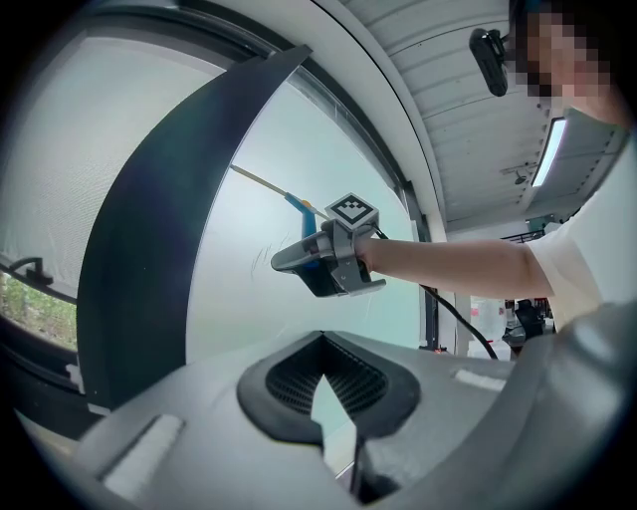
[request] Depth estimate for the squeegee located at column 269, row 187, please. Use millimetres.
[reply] 292 mm
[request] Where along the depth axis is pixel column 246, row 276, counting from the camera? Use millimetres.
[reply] 235 mm
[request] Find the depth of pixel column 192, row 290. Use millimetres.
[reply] 174 mm
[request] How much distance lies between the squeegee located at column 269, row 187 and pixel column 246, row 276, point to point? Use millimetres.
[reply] 188 mm
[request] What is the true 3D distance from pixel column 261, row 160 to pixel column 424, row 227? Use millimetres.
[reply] 2617 mm
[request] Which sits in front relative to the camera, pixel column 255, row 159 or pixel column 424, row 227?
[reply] pixel column 255, row 159
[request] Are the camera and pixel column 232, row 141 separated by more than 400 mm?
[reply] no
